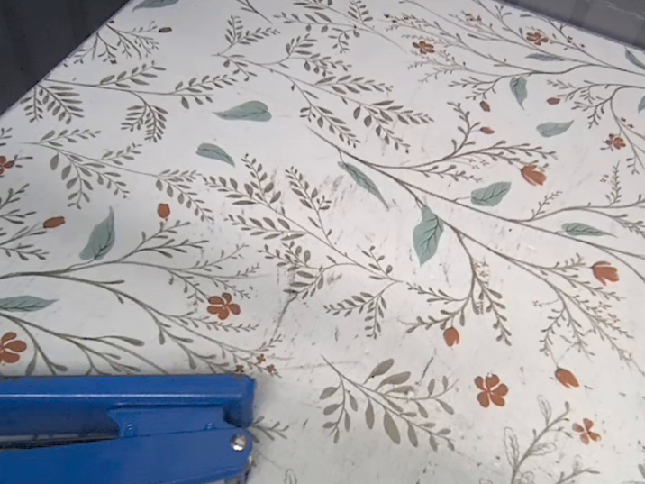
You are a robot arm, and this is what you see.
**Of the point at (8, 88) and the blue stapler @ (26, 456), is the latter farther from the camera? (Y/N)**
N

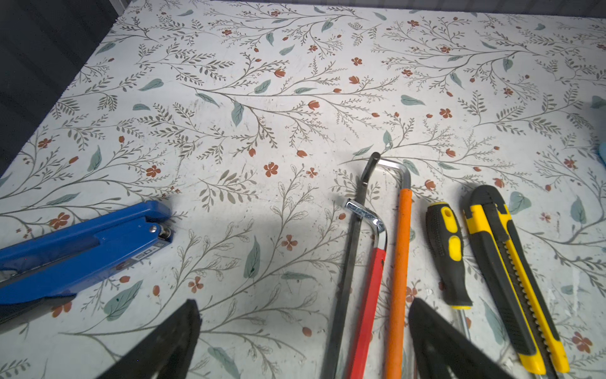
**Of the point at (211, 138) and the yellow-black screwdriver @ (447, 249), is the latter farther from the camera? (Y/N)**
N

